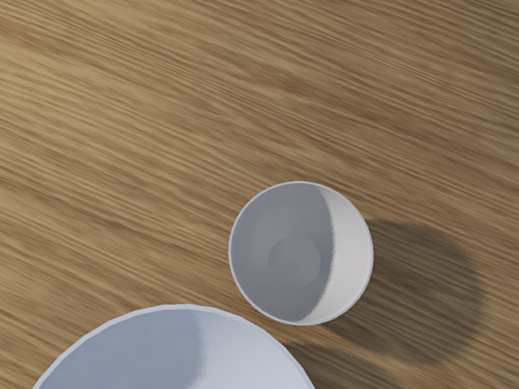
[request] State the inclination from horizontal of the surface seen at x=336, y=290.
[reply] roughly 52°
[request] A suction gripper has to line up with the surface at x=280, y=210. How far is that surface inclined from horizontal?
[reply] roughly 52°
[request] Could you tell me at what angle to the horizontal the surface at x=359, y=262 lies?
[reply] roughly 68°
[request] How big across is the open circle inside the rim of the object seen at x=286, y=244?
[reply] roughly 9.4 cm
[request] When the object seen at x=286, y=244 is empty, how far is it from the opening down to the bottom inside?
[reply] roughly 4.5 cm
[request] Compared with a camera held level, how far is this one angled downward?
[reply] roughly 72°
